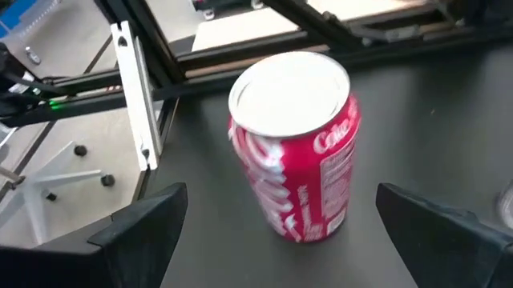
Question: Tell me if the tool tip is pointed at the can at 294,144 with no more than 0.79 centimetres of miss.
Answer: No.

